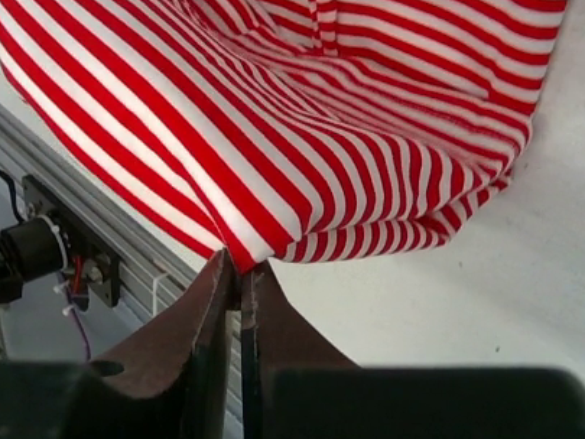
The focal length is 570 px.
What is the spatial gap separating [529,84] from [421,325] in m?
0.138

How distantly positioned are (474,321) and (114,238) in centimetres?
37.1

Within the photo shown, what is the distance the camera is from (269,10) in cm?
29.5

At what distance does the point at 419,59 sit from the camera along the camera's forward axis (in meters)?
0.230

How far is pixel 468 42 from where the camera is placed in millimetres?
227

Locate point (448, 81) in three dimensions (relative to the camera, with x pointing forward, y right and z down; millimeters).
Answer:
(237, 65, -58)

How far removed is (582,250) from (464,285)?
0.193ft

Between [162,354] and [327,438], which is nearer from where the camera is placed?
[327,438]

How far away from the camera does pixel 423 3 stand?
237 mm

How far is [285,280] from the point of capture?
1.205 feet

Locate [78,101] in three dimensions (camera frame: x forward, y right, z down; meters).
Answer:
(0.173, -0.067, -0.037)

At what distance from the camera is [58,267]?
23.54 inches

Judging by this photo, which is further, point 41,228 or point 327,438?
point 41,228

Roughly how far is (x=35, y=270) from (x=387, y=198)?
49.8 cm

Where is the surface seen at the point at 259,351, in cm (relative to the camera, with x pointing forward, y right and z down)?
(8.2, -0.5, 1.9)

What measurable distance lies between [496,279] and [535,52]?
0.102 m

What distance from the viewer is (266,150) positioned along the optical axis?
0.155 metres

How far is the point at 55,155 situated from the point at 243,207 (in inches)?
19.72

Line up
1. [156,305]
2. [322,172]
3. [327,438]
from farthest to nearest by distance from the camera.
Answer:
[156,305] → [322,172] → [327,438]

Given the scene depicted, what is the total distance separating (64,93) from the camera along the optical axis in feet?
0.580

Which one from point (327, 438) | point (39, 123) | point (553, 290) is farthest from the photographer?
point (39, 123)

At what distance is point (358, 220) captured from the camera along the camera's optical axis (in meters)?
0.172

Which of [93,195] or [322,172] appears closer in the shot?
[322,172]
